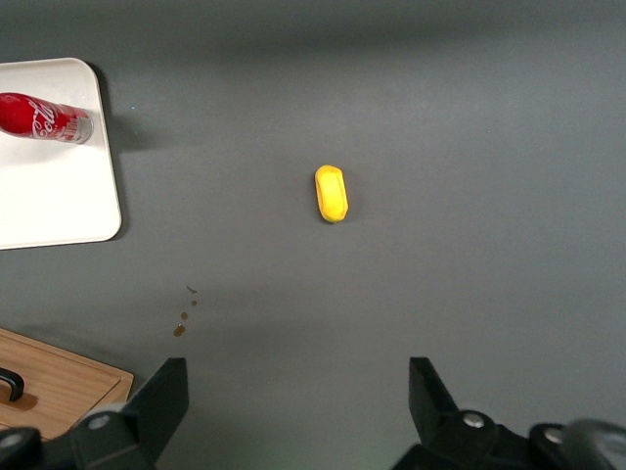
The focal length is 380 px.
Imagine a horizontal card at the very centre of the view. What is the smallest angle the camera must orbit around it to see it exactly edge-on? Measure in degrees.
Approximately 80°.
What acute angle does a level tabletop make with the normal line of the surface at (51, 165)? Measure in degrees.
Approximately 89°.
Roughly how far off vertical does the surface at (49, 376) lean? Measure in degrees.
Approximately 2°.
